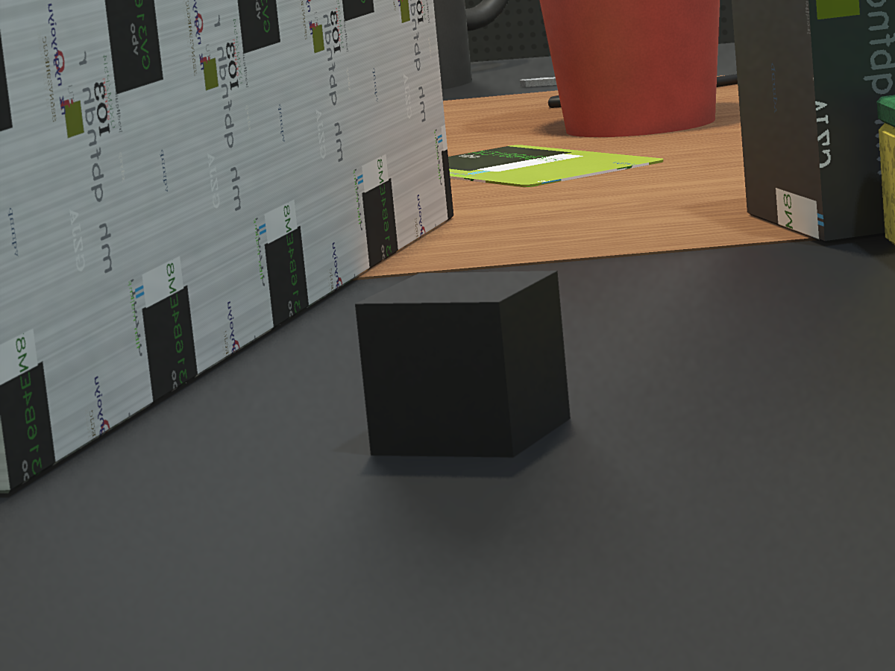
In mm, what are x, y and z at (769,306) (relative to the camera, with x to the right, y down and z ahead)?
(72, -6, 584)

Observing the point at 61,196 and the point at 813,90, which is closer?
the point at 61,196

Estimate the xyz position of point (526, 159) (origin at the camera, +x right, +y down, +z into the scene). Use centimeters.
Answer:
(2.6, -5.8, 85.8)

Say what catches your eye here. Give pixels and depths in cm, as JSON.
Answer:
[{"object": "card", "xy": [538, 165], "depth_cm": 84.1}]

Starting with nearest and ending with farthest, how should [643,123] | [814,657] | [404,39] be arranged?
[814,657] → [404,39] → [643,123]

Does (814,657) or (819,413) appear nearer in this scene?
(814,657)

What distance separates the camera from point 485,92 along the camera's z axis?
1.09 m

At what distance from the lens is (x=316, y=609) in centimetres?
39.0

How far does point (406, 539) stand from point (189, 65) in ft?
0.58

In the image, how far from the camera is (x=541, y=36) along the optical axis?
2.65 m

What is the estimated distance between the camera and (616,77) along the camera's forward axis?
0.89 metres

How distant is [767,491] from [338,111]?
0.835 feet

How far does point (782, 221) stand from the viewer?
680 millimetres

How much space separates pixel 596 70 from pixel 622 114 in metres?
0.02

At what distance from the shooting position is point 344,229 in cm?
65.9

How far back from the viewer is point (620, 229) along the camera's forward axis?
70.5 cm

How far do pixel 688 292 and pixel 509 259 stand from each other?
78 millimetres

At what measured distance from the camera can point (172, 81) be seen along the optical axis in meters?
0.56
